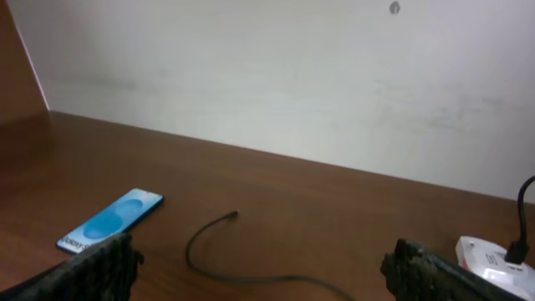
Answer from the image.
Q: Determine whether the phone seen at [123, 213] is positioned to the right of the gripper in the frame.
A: No.
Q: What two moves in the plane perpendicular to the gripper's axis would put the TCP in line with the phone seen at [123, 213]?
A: 24.4 cm to the left and 21.9 cm down.
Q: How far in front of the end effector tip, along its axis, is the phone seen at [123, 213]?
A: 30.0 cm.
